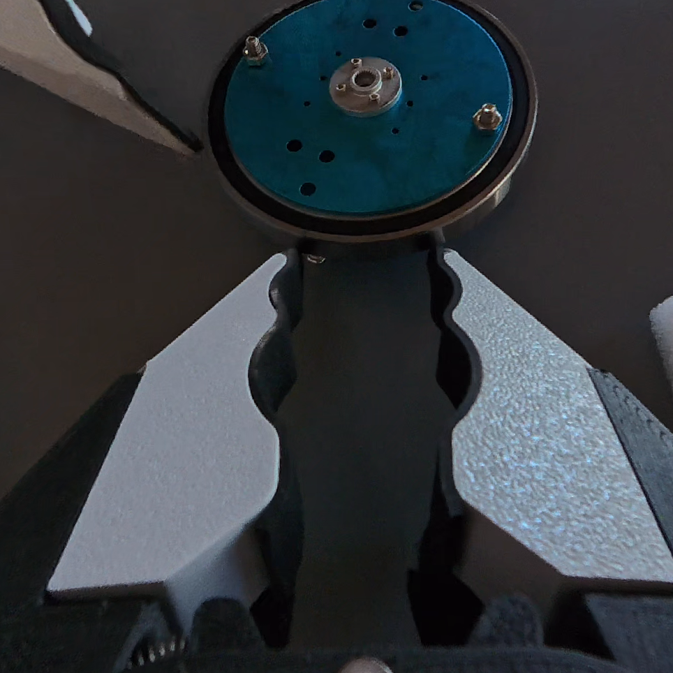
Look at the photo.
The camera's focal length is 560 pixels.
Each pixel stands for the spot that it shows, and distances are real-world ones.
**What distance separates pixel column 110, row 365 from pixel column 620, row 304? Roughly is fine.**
6 inches

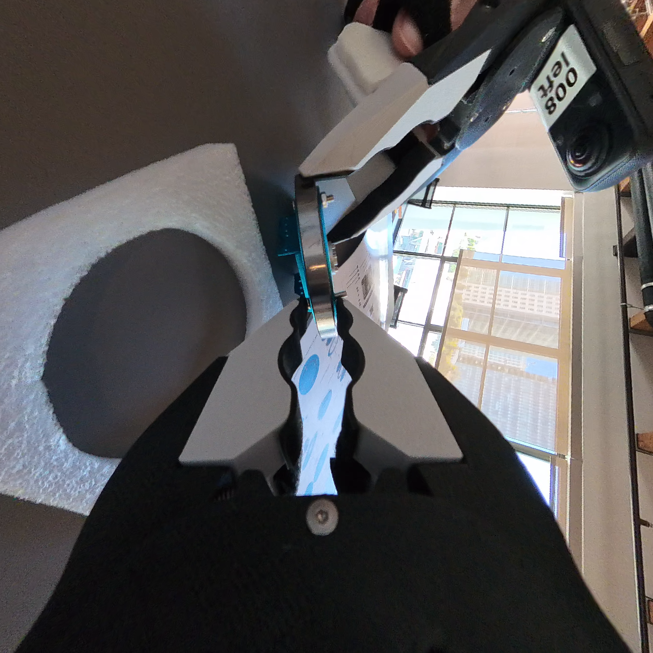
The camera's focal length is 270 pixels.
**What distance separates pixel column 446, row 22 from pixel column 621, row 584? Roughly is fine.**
145 inches

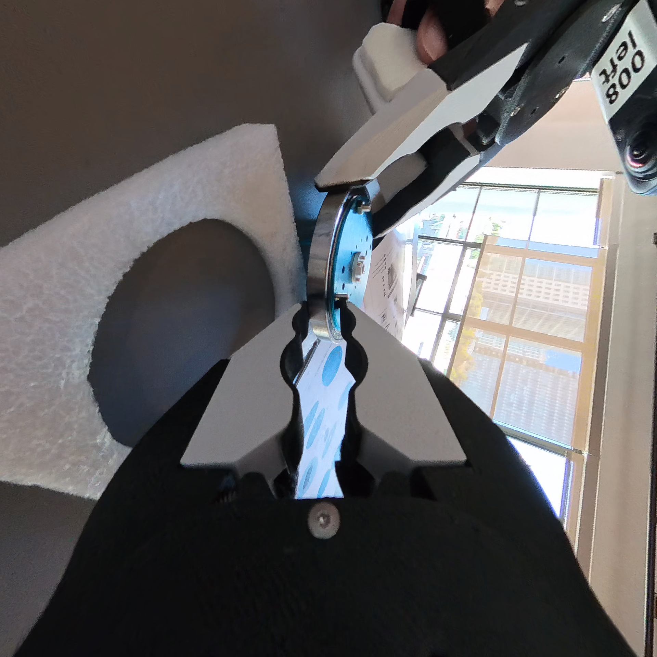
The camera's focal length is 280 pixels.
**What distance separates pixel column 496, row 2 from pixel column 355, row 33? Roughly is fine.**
3 inches

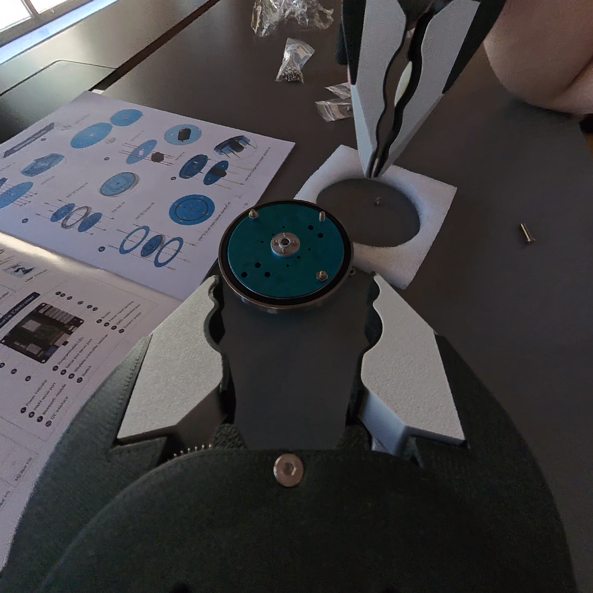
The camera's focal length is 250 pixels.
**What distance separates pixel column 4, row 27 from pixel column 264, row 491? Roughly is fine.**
172 inches

